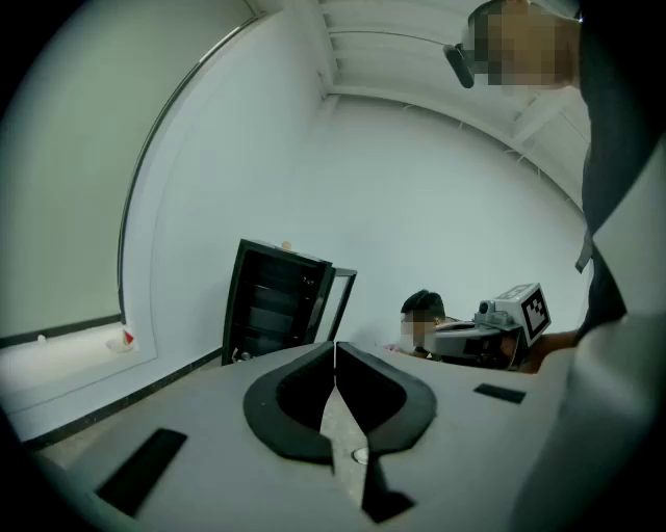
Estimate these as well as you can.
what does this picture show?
a fisheye view past a dark gripper holding a pointed metal piece, with two people, a black open cabinet and white walls in the background.

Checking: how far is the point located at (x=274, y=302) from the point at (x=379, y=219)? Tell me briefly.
93.7cm

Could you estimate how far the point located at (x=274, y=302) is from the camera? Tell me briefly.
That's 82.2cm.

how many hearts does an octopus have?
three

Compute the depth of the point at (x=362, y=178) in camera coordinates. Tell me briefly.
Depth: 116.0cm.

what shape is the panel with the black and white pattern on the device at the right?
it's roughly square.

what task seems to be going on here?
hard to tell, maybe testing or demonstrating a gripper

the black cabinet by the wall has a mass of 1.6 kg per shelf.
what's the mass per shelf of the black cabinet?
1.6 kg

